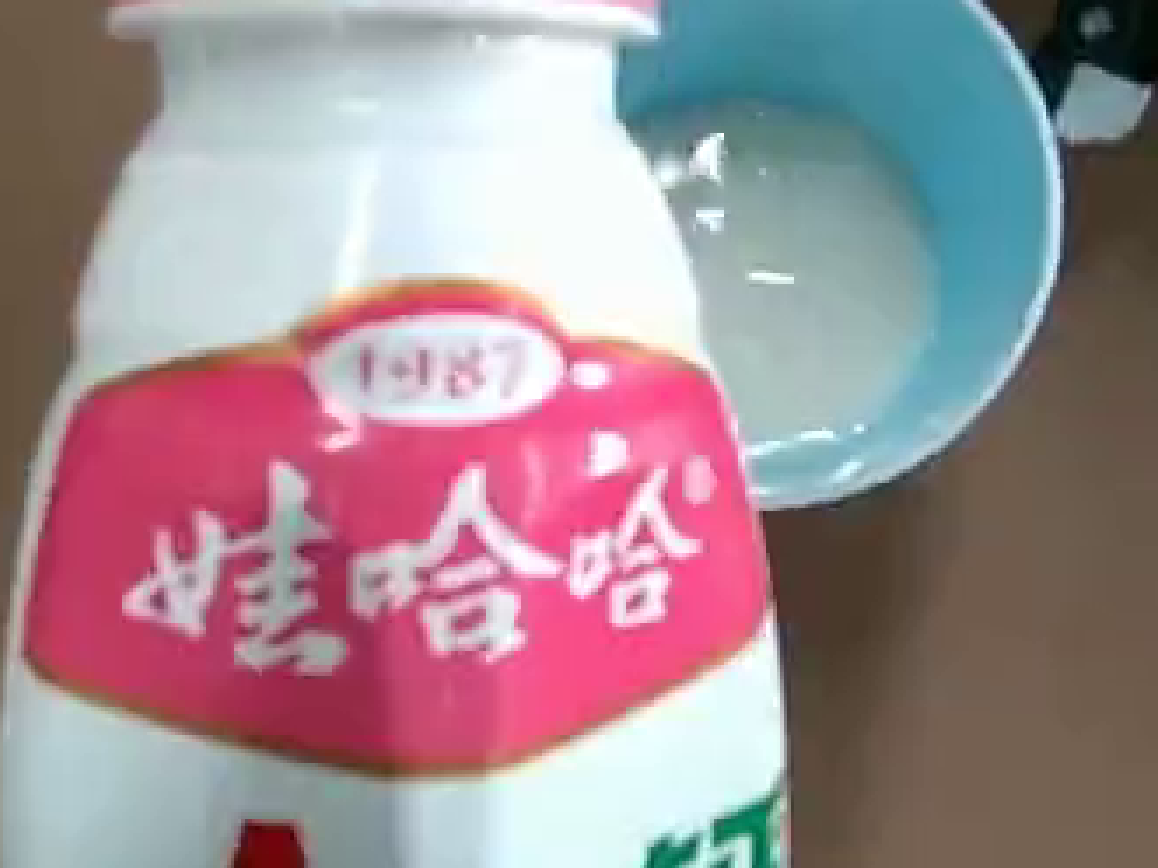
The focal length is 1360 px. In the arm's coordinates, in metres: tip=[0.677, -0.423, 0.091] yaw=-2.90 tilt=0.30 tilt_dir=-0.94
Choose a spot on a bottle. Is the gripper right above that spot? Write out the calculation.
Bottle: at (400, 659)
Where the gripper would land: (571, 718)
Error right in the picture ≈ 0.010 m (as if seen from straight overhead; perspective puts the point's pixel left of the landing spot)
Error up in the picture ≈ 0.020 m
Picture right, in the arm's axes = (cos(yaw), sin(yaw)) = (cos(-2.90), sin(-2.90)) = (-0.971, -0.239)
Picture up, in the arm's axes = (-sin(yaw), cos(yaw)) = (0.239, -0.971)
Move = error right × picture right + error up × picture up = 0.010 × (-0.971, -0.239) + 0.020 × (0.239, -0.971) = (-0.005, -0.022) m
Goal = tip + move = (0.677, -0.423) + (-0.005, -0.022) = (0.672, -0.445) m
Length of the move = √((-0.005)² + (-0.022)²) = 0.023 m
Lined up (within 0.02 m)? 0.023 ≥ 0.02, so no
